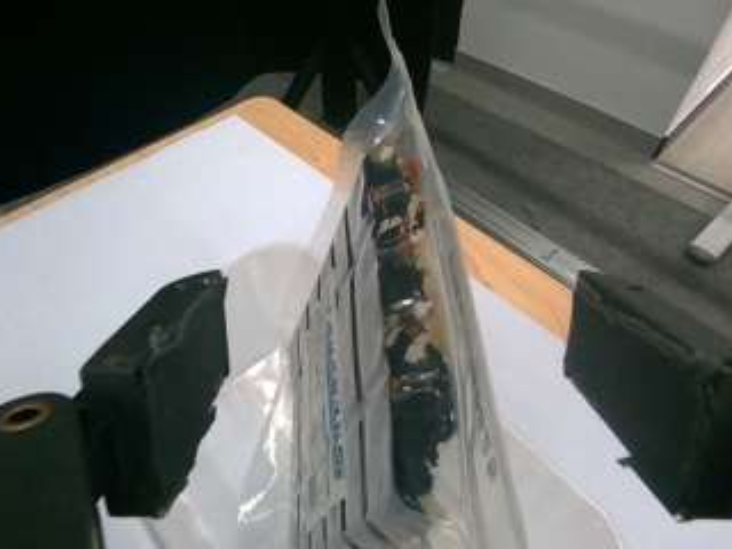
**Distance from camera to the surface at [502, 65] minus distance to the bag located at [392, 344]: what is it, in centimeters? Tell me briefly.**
About 158.1 cm further away.

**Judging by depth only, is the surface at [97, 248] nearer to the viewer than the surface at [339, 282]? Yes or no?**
No.

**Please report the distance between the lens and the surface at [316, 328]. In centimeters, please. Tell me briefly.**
I'd say 23.7 cm.

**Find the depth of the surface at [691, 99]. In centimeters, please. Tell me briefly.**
That's 146.0 cm.

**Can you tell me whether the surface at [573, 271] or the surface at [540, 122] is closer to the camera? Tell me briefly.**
The surface at [573, 271], by the look of it.

